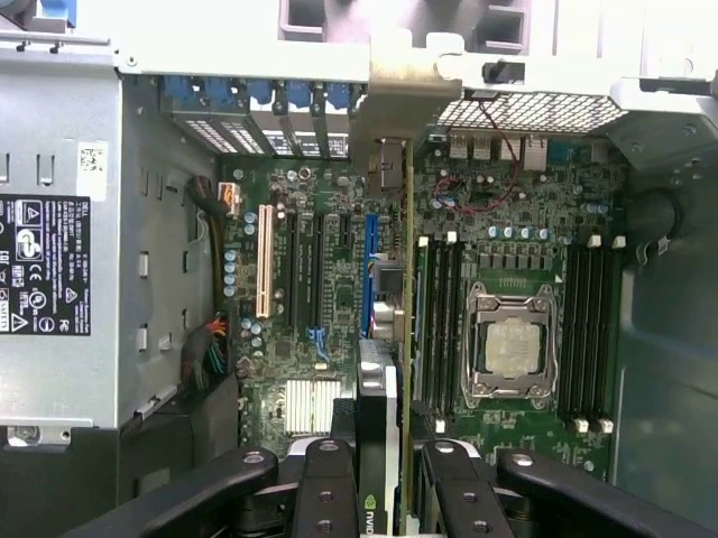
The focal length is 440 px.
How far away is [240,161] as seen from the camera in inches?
13.64

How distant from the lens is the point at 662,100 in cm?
21.9

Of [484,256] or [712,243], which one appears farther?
[484,256]

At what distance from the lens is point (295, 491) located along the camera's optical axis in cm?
9.4

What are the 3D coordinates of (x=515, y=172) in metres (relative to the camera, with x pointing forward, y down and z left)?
(0.348, -0.081, -0.125)

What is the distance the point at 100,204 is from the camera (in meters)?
0.20

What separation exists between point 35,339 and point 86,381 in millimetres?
31

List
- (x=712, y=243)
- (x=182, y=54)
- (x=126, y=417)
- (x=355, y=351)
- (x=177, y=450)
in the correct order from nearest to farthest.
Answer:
(x=182, y=54) < (x=126, y=417) < (x=177, y=450) < (x=712, y=243) < (x=355, y=351)

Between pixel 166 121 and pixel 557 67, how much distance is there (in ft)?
0.67

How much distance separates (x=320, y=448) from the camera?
10.4 centimetres

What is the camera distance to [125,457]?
20.9 cm

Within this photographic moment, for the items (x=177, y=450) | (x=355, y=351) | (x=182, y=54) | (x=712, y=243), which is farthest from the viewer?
(x=355, y=351)

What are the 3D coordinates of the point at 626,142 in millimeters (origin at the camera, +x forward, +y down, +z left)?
(295, -89, -181)

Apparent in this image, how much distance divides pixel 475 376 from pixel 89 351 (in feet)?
0.89

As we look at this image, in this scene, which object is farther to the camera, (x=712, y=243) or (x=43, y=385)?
(x=712, y=243)

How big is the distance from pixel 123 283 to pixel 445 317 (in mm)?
235

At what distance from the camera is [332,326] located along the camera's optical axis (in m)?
0.35

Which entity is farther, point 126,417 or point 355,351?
point 355,351

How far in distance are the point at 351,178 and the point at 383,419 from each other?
0.839 feet

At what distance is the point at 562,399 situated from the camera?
0.36 meters

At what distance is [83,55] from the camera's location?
198 mm

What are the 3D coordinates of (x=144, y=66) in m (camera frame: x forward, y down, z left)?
(0.196, -0.093, 0.096)
